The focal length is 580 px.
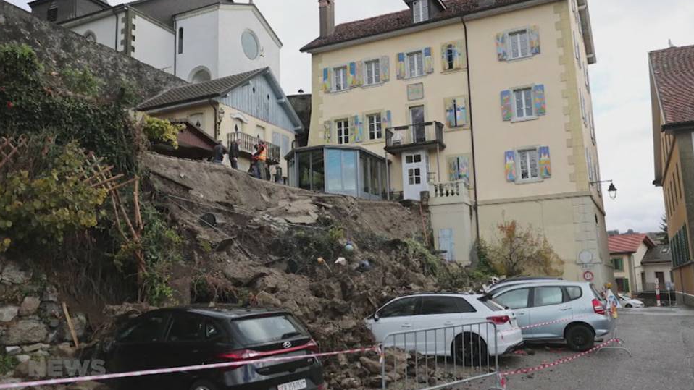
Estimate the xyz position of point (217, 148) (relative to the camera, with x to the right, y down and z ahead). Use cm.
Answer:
(-460, -165, 2052)

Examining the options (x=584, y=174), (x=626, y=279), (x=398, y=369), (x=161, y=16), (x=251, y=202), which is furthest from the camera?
(x=626, y=279)

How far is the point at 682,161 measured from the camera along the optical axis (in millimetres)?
24114

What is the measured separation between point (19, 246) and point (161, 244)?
8.80 ft

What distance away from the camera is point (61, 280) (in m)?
10.00

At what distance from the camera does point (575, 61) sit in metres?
26.3

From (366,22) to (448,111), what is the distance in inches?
306

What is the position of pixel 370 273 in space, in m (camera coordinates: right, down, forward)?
(0.65, 2.17, 15.97)

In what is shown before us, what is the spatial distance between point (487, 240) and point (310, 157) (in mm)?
9202

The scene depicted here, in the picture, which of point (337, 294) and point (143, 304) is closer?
point (143, 304)

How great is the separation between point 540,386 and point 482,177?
19216 millimetres

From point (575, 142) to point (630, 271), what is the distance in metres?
36.6

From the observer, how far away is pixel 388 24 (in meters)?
31.0

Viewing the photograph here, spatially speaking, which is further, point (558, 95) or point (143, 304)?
point (558, 95)

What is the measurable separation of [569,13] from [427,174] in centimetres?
982

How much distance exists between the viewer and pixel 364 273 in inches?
626

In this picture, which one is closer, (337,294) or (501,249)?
(337,294)

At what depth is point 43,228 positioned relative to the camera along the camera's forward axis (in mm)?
9304

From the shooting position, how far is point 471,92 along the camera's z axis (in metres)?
28.1

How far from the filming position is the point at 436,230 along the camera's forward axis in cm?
2642

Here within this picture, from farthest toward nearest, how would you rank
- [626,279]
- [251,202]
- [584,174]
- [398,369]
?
[626,279] → [584,174] → [251,202] → [398,369]

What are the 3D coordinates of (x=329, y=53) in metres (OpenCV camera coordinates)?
(-0.98, -7.83, 31.82)

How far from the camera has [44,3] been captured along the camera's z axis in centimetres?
4718
